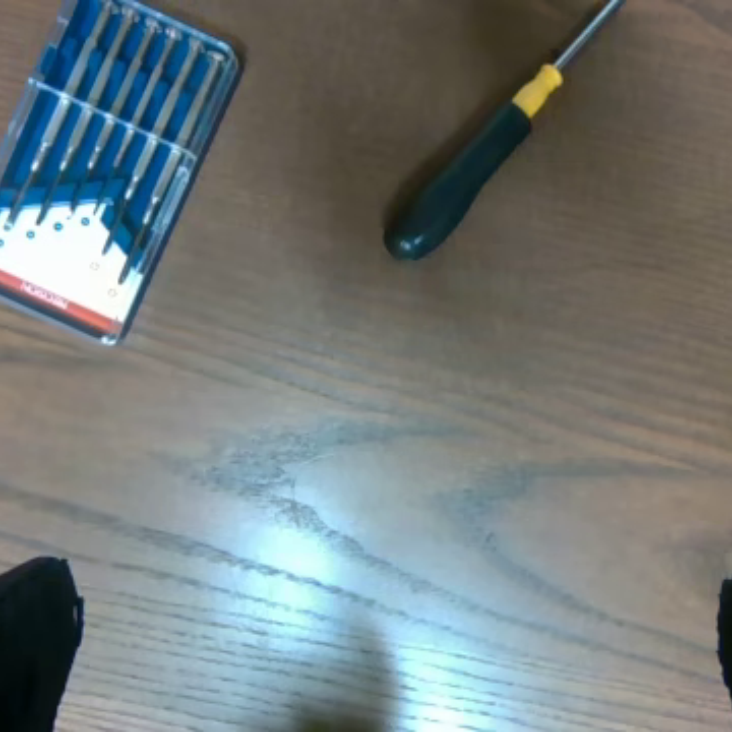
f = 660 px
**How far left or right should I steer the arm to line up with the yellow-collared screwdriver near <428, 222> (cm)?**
1.0 centimeters to the right

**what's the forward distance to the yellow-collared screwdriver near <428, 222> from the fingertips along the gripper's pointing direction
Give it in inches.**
7.5 inches

